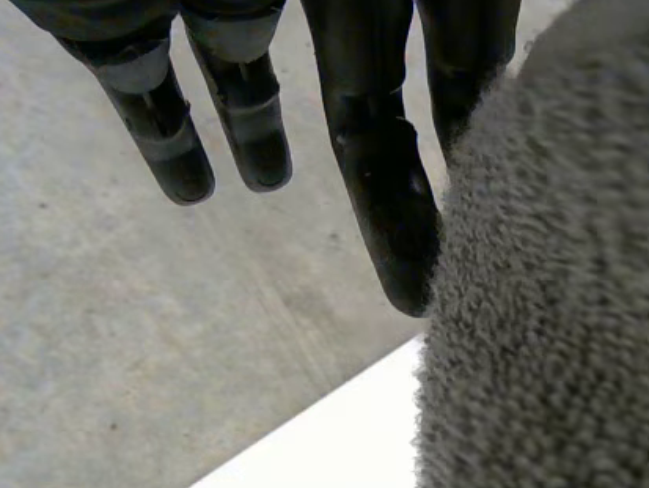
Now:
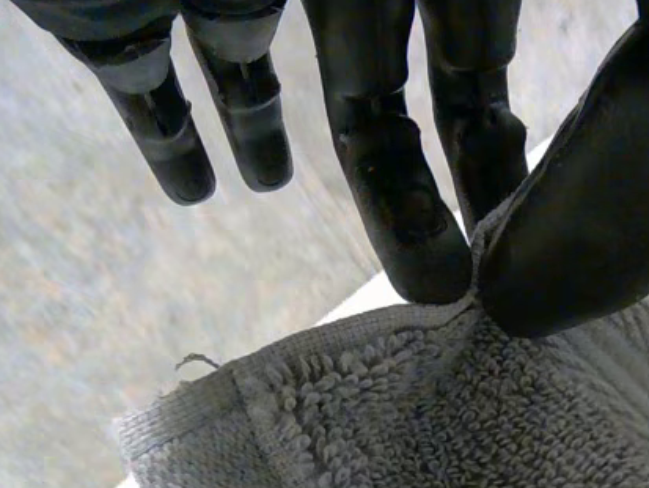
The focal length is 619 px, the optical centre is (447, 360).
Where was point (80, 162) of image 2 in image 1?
[37, 275]
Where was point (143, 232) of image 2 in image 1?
[92, 341]
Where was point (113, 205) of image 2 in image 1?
[65, 315]
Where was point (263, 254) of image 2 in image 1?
[213, 366]
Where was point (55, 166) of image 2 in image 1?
[12, 277]
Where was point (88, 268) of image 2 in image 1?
[33, 374]
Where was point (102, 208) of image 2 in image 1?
[54, 318]
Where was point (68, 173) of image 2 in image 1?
[23, 285]
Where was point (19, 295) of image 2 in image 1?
out of view
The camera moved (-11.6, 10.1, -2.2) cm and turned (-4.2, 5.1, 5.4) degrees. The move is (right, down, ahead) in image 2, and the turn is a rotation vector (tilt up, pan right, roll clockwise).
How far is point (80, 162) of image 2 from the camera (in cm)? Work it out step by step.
Same point in image 1: (37, 275)
Lens distortion: small
Corrected for the turn = (37, 275) rotated by (4.2, -5.1, -5.4) degrees = (-62, 266)
Disparity in x = -62 − 80 = -142 px
Pixels from centre = -62 − 447 = -509 px
Depth = (focal length × move right − pixels from centre × move ahead) / disparity = (619 × (-11.6) − (-509) × (-2.2)) / (-142) = (-7180.4 − 1119.8) / (-142) = -8300.2 / (-142) = 58.5 cm
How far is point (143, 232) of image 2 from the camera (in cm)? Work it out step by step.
Same point in image 1: (92, 341)
Lens distortion: small
Corrected for the turn = (92, 341) rotated by (4.2, -5.1, -5.4) degrees = (11, 331)
Disparity in x = 11 − 143 = -132 px
Pixels from centre = 11 − 447 = -436 px
Depth = (focal length × move right − pixels from centre × move ahead) / disparity = (619 × (-11.6) − (-436) × (-2.2)) / (-132) = (-7180.4 − 959.2) / (-132) = -8139.6 / (-132) = 61.7 cm
